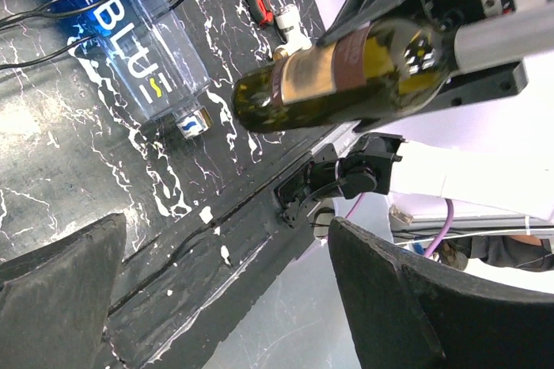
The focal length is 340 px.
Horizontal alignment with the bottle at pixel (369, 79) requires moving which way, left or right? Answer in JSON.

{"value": "right"}

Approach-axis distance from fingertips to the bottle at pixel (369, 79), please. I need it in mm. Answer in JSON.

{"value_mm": 140}

